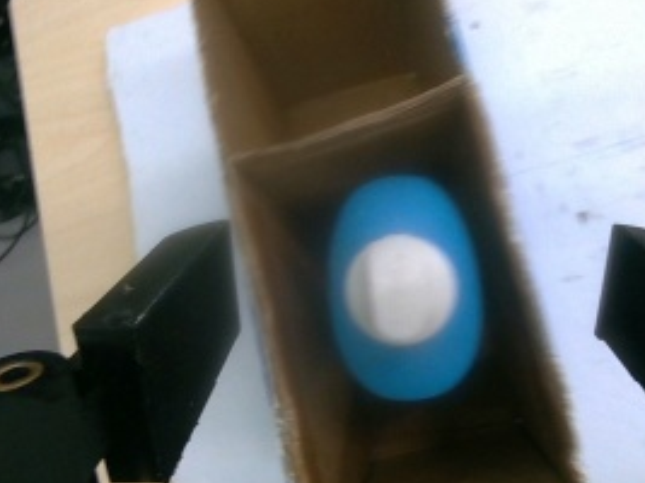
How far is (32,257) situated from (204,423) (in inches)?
39.82

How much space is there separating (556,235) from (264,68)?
213 millimetres

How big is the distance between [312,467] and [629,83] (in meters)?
0.316

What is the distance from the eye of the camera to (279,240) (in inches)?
9.11

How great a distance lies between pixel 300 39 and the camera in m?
0.305

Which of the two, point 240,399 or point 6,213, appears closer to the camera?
point 240,399

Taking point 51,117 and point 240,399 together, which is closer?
point 240,399

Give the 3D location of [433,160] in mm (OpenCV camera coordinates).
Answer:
(51, -37, 238)

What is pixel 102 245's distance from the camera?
41.9cm

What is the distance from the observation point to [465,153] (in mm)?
212

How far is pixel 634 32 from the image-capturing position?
33.9cm

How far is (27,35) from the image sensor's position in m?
0.469

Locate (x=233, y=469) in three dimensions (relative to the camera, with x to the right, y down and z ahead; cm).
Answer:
(-5.8, 15.0, 35.0)

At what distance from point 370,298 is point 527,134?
0.246 m

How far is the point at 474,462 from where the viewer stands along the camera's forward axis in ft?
0.812

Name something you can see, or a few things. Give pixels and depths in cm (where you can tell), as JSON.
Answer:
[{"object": "cardboard box", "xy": [513, 346]}, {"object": "blue bottle", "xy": [404, 286], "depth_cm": 14.9}]

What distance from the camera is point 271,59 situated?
0.315m

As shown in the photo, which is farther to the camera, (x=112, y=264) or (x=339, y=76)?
(x=112, y=264)
